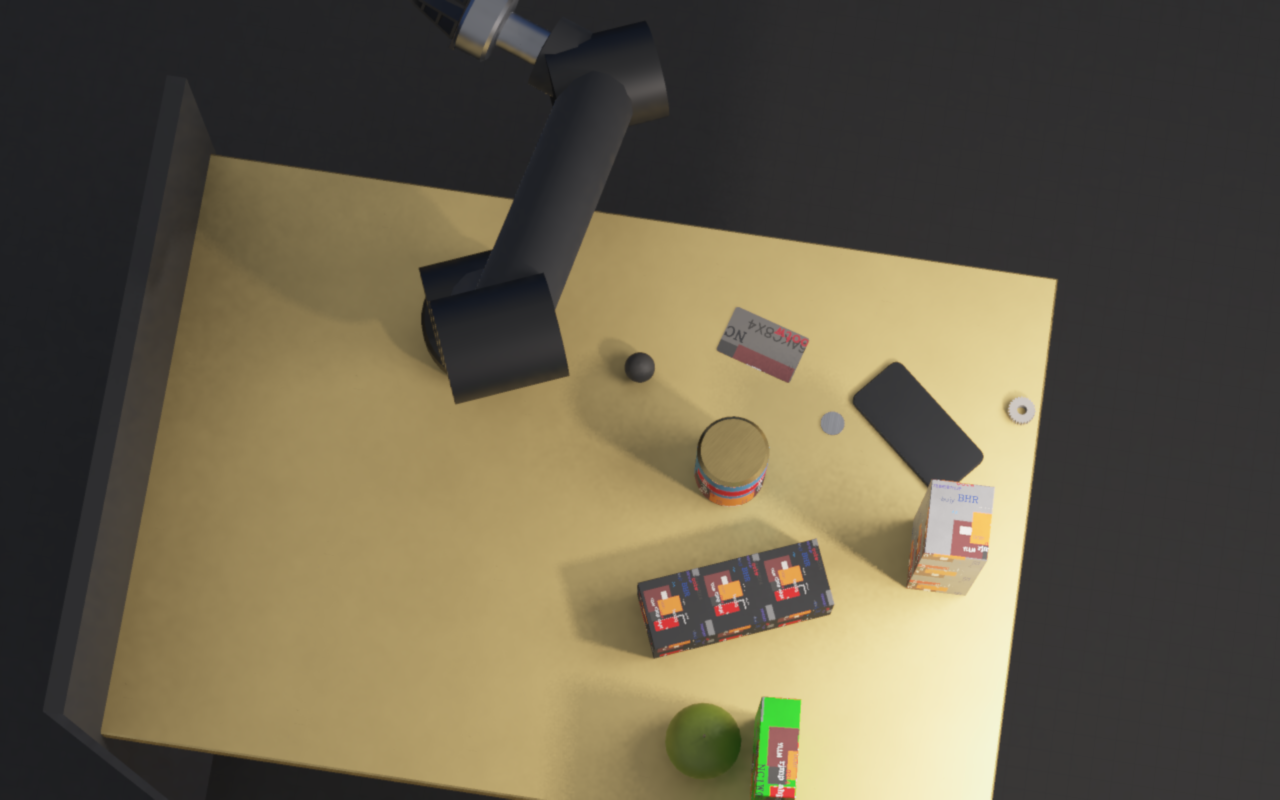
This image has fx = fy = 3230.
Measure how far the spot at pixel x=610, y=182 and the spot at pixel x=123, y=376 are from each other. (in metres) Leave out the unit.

1.28

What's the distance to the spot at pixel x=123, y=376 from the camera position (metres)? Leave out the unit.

3.18

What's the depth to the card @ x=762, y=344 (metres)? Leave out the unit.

3.42

